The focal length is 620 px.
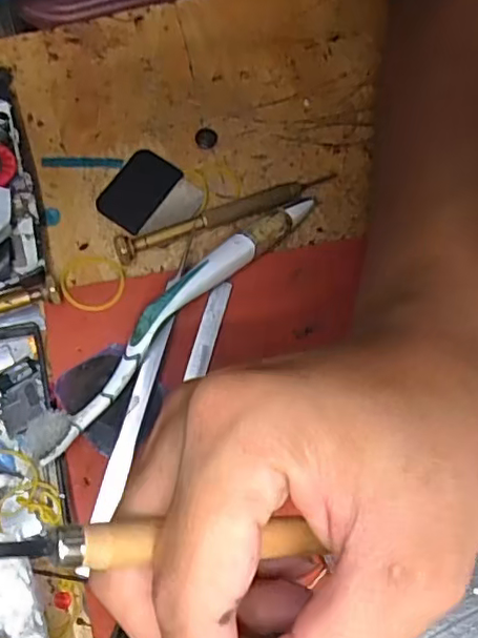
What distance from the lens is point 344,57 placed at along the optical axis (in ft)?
1.105

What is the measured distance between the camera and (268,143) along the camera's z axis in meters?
0.316

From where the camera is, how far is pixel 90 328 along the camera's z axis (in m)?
0.271

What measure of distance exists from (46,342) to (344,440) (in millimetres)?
166

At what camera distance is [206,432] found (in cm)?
13.9

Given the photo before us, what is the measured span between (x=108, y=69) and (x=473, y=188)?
0.195 metres

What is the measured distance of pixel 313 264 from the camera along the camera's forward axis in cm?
29.3

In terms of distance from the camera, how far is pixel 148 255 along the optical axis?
0.290 metres

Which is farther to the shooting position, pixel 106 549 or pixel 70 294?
pixel 70 294

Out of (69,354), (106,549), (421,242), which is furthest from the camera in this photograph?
(69,354)

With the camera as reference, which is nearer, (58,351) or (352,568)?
(352,568)

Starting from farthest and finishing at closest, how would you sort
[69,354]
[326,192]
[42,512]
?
[326,192] > [69,354] > [42,512]

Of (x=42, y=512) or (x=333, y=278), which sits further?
(x=333, y=278)

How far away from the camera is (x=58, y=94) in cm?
31.2

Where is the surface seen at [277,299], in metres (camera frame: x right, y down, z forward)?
(0.016, -0.008, 0.286)

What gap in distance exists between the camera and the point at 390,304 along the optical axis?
7.69 inches

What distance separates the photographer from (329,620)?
140 millimetres

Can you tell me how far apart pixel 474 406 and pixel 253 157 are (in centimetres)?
19.0

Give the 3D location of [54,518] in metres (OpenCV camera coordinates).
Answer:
(-0.078, 0.084, 0.241)

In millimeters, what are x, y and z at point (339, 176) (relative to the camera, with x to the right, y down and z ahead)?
(46, -66, 313)

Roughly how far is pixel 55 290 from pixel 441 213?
0.506 ft

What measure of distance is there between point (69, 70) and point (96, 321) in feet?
0.440

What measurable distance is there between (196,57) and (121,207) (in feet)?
0.296
